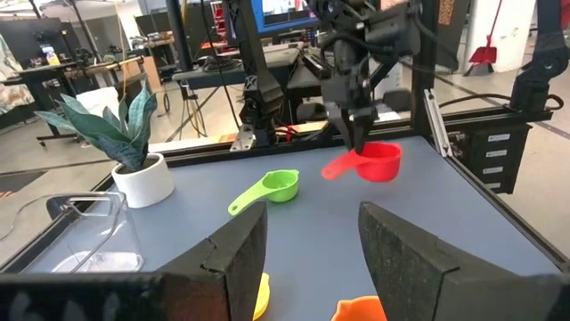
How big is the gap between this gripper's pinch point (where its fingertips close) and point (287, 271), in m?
0.285

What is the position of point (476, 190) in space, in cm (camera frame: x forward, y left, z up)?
(46.1, -30.6, -4.4)

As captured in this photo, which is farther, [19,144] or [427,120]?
[19,144]

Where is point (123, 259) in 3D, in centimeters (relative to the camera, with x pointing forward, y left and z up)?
(42.6, 24.5, -14.4)

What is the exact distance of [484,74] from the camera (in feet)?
11.996

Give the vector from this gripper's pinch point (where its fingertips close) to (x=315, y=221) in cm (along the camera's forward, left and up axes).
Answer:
(33.6, -3.3, -7.1)

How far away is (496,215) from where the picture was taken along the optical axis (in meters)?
0.404

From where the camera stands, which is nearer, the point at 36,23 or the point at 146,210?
the point at 146,210

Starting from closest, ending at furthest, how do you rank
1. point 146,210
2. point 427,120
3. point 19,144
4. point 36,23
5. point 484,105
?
point 146,210, point 427,120, point 484,105, point 36,23, point 19,144

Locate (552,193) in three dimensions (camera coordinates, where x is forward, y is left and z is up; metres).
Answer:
(1.686, -1.566, -0.181)

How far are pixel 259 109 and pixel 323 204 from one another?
27.5 centimetres

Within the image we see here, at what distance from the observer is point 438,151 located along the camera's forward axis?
58.3cm

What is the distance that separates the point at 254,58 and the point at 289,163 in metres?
0.233

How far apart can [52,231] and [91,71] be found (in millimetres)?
4235

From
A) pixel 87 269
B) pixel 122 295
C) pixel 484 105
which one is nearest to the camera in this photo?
pixel 122 295

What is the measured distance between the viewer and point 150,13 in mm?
4594

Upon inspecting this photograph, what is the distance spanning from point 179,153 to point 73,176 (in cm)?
279.5

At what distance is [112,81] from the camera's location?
13.726 feet

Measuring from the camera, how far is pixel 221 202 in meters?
0.529

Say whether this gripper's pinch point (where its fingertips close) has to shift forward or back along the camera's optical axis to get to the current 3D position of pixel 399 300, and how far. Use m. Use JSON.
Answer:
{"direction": "back", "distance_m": 0.033}

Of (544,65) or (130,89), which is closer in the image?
(544,65)

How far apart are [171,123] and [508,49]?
4280mm

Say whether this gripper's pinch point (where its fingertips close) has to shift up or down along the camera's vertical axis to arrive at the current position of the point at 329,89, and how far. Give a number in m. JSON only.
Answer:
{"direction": "up", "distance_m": 0.129}

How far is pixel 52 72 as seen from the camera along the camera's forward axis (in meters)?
3.584

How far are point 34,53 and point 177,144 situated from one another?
4060 mm

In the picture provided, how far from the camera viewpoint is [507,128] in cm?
64.4

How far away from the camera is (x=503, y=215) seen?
1.319 feet
